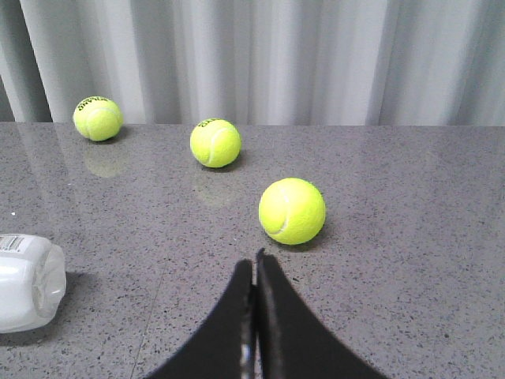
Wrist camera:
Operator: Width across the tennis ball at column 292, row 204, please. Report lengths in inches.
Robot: 2.6
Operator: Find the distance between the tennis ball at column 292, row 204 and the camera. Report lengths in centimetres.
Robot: 36.4
